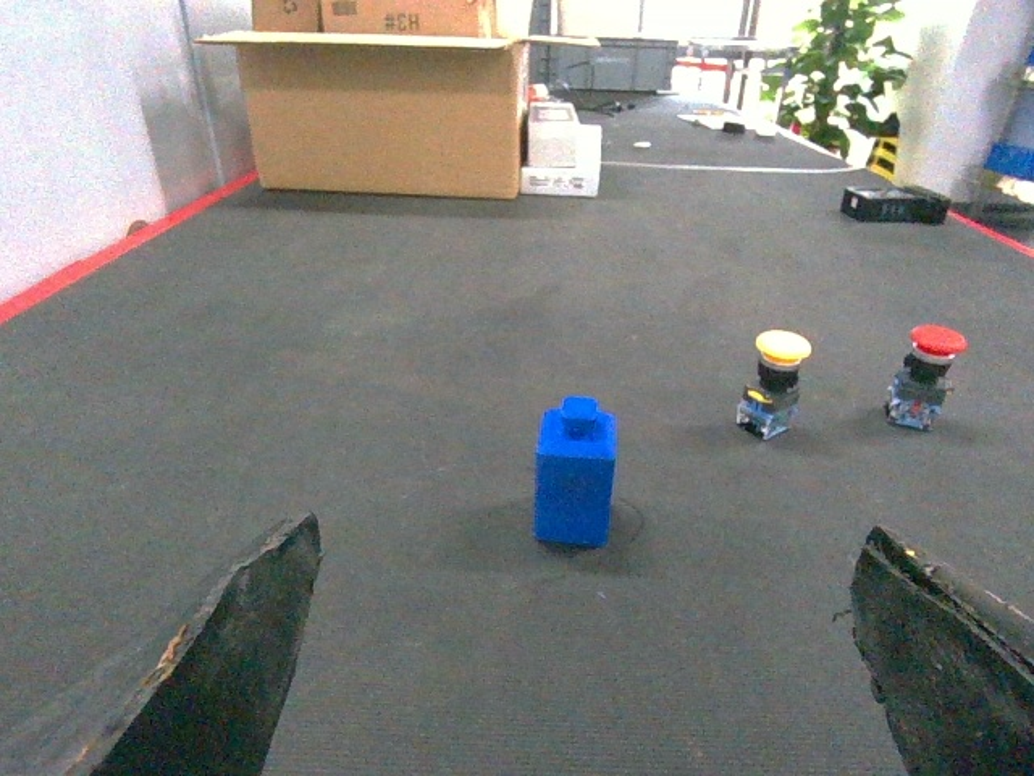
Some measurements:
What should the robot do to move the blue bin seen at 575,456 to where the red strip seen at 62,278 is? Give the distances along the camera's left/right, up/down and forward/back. left: 0.610 m / up: 0.185 m / forward: 0.439 m
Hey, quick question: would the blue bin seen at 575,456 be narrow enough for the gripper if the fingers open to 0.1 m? yes
